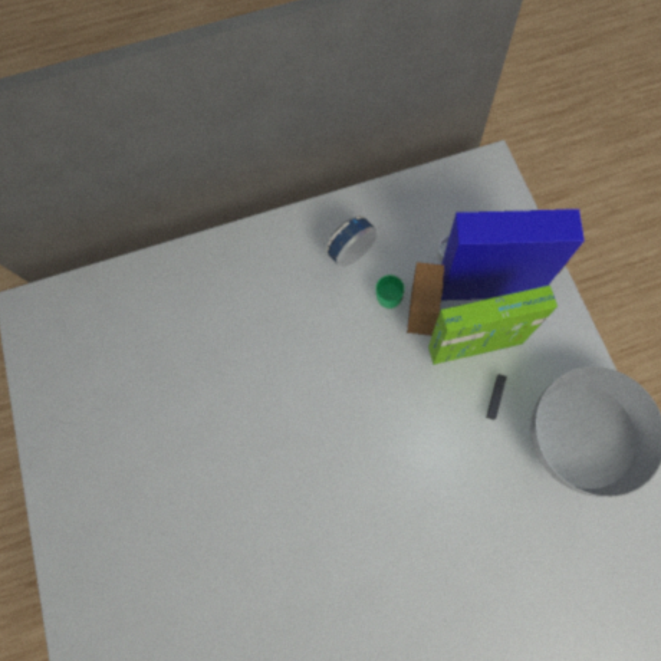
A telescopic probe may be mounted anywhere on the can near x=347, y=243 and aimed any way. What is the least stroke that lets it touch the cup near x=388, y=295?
Approximately 6 centimetres

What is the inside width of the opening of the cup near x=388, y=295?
Approximately 4 centimetres

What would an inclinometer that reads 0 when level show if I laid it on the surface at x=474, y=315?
Approximately 0°

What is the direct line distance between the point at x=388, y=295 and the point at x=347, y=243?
Approximately 12 centimetres

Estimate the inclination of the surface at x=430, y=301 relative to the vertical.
Approximately 90°

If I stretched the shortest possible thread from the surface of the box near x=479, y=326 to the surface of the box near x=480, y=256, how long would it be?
Approximately 5 centimetres

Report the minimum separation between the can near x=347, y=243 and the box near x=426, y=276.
Approximately 10 centimetres

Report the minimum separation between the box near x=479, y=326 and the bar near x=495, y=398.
Approximately 4 centimetres

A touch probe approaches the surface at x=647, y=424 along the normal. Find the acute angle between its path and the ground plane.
Approximately 10°

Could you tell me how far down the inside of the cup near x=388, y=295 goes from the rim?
Approximately 3 centimetres

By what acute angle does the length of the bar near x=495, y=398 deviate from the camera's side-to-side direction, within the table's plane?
Approximately 71°

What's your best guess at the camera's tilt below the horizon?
Approximately 73°

